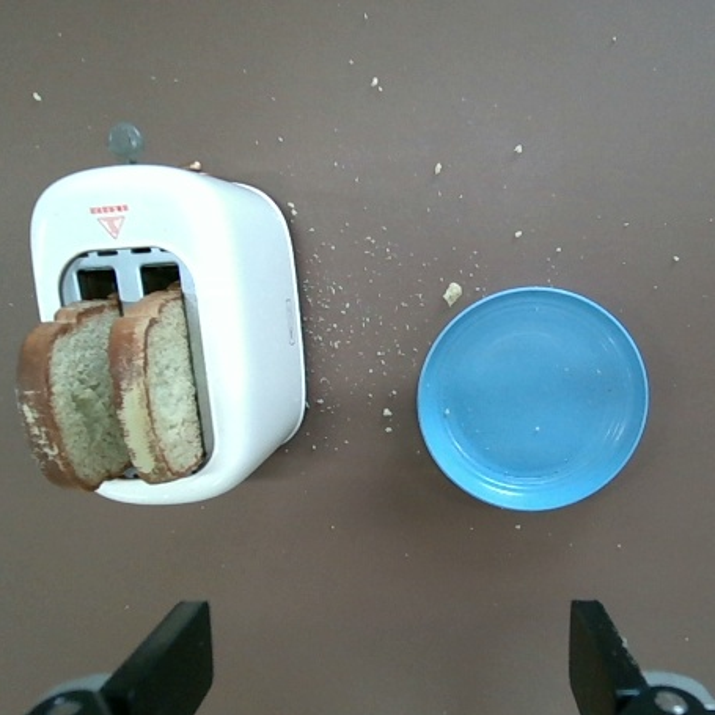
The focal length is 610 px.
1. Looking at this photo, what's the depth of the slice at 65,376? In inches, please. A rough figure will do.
Around 13 inches
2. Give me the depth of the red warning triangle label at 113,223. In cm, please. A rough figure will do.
Around 37 centimetres
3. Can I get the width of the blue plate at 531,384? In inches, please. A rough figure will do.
Around 8 inches
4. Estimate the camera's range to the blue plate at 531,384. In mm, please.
Around 537 millimetres
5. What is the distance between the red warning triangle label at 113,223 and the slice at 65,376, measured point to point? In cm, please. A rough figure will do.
Around 10 centimetres
